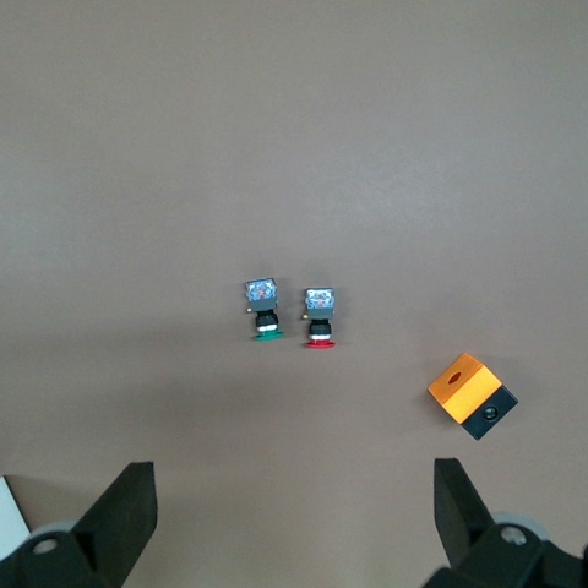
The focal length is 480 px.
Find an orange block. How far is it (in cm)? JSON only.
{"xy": [466, 385], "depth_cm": 57.0}
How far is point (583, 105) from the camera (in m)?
0.609
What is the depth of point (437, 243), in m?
0.625
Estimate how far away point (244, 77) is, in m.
0.593
